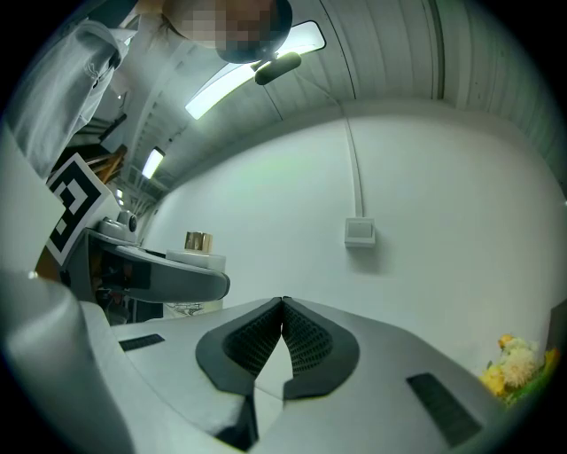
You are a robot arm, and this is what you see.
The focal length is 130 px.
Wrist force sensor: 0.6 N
1. I'd like the distance from the camera to the spot at x=320, y=152.
About 616 mm.
2. How far off is the spot at x=361, y=129 from whoever took this picture?
About 576 mm.
3. Estimate how far from the lens the spot at x=316, y=116 is.
About 818 mm.
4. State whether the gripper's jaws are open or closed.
closed
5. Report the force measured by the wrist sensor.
0.6 N
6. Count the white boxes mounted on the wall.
There is one white box mounted on the wall.
7. how far away is the socket at x=360, y=233 from the camera in this shot
About 346 mm.
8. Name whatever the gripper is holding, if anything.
nothing
